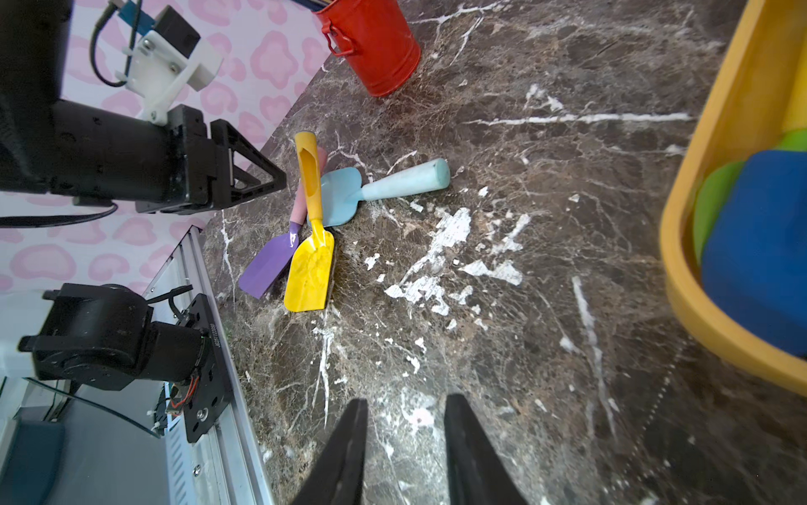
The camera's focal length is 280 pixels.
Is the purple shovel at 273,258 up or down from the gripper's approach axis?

Down.

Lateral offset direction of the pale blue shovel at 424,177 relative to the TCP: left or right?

Right.

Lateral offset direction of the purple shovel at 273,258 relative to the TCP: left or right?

Left.

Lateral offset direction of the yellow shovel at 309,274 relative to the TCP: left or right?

Left.

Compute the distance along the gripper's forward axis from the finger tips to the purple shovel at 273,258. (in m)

0.26m.

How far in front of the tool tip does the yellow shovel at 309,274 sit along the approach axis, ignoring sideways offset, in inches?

9in.

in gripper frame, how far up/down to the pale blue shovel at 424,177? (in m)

0.03m up.

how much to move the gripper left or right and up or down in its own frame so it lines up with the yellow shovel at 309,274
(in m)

0.11m left / 0.08m down.

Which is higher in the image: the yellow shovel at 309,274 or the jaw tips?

The yellow shovel at 309,274.

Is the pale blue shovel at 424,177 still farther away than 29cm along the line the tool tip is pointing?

No.

